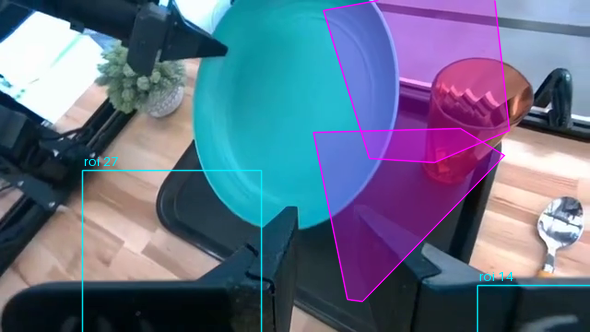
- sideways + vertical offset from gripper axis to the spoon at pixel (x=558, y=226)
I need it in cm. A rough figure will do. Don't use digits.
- Right by thirty centimetres / down by fourteen centimetres
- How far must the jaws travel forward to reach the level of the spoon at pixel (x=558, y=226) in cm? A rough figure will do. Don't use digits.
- Twenty-one centimetres
